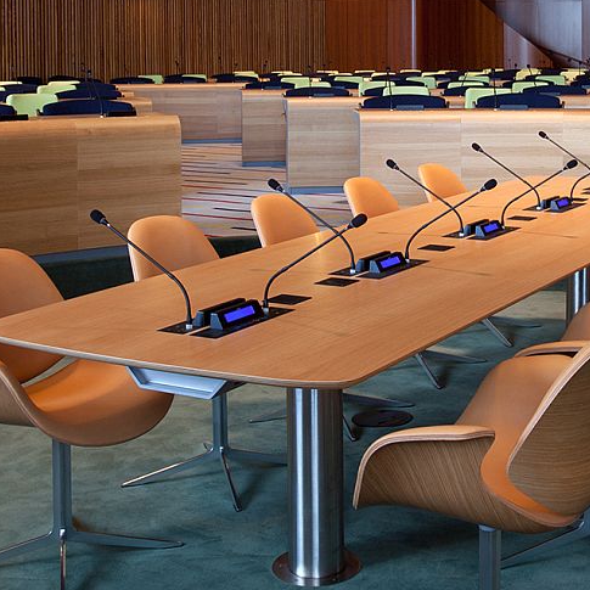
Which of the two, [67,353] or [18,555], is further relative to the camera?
[18,555]

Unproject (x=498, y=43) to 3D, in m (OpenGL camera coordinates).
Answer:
(3.61, 4.48, -21.77)

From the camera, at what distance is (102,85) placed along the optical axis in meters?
12.7

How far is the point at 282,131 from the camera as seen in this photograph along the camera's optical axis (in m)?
11.9

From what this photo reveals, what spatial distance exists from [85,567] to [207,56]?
15.5 metres

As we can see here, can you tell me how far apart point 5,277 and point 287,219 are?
1.53 m

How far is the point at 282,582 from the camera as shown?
3.31 metres

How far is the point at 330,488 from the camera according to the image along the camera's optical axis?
3.22 m

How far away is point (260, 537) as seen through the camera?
3645 millimetres

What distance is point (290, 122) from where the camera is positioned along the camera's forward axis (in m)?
9.79

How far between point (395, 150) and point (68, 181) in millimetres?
2170

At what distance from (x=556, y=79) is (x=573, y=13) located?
8.18 metres

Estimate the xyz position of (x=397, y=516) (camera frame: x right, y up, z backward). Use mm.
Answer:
(310, -670, -3761)

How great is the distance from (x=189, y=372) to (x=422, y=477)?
0.55 metres

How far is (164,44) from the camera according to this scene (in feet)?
57.7

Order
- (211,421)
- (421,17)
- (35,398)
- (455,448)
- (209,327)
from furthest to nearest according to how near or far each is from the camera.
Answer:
(421,17) > (211,421) > (35,398) > (209,327) > (455,448)

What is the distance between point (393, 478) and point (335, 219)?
17.6 feet

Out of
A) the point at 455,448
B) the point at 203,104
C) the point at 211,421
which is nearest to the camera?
the point at 455,448

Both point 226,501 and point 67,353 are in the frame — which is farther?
point 226,501

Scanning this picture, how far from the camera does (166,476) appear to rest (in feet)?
13.6

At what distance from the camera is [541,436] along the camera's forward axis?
2501 mm

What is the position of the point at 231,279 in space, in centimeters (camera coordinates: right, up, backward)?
(-19, 5, -372)

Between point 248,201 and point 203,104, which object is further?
point 203,104
